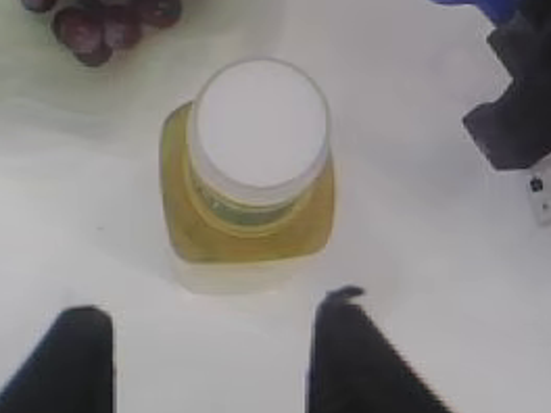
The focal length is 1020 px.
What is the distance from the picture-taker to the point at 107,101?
45.7 cm

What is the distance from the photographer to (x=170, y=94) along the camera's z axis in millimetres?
491

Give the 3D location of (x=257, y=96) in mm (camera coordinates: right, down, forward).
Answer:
(-5, -30, 281)

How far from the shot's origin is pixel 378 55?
50.3 cm

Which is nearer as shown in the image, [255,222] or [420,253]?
[255,222]

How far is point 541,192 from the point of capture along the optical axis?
0.497m

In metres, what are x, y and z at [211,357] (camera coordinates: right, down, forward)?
(-0.029, 0.068, 0.475)

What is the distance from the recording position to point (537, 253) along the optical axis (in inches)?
19.40

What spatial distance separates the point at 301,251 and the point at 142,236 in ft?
0.479

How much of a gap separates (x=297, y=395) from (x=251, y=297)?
1.88 inches

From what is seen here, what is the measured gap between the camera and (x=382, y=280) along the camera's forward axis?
0.486 metres

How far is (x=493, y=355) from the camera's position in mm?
484

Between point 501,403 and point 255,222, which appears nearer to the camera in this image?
point 255,222

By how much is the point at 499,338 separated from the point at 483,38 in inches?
5.65

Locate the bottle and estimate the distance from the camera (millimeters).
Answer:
(249, 167), 279 millimeters

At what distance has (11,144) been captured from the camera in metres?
0.484

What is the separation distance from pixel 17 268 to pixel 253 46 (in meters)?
0.155

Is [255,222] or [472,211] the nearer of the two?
[255,222]
